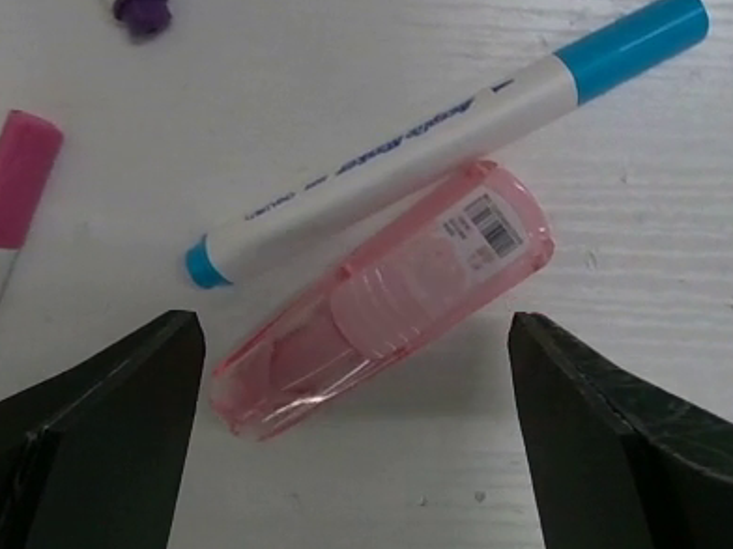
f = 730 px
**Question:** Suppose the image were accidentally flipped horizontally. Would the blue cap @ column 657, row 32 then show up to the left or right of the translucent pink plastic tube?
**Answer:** Left.

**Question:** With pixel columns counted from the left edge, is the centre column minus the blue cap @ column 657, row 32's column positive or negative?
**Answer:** Negative.

